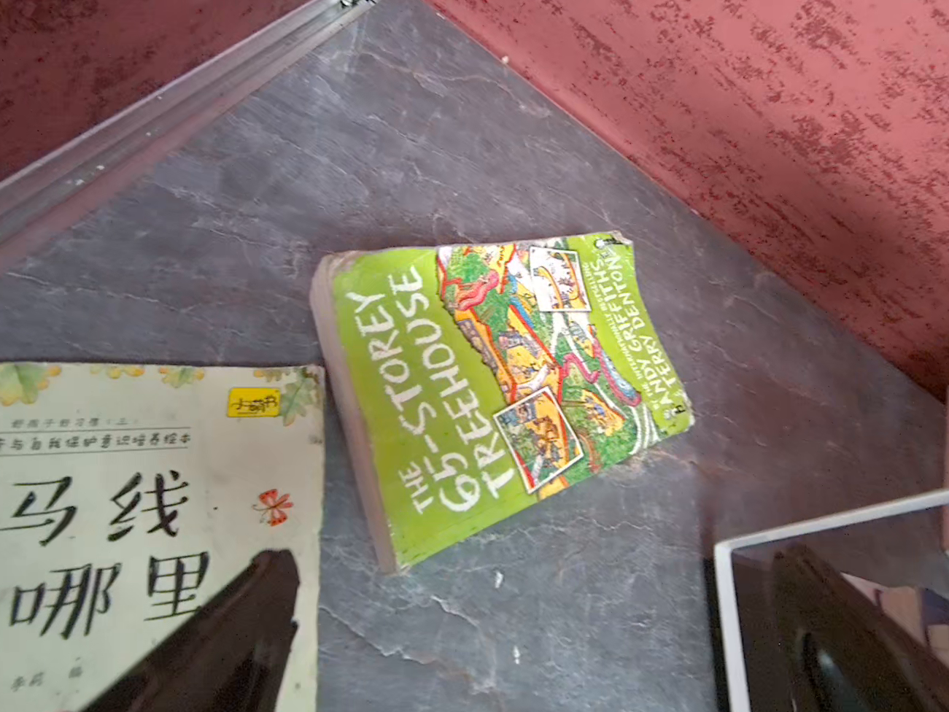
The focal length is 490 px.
Q: Are my finger tips less than 5 inches off from the pale picture book seen at [67, 503]? Return JSON.
A: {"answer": false}
Q: Do we move right or left to line up with the green paperback seen at [500, 382]? Return JSON.
A: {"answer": "left"}
Q: After a 2 inches push forward along its pointing axis, is the end effector still shy of the green paperback seen at [500, 382]? Return JSON.
A: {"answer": true}
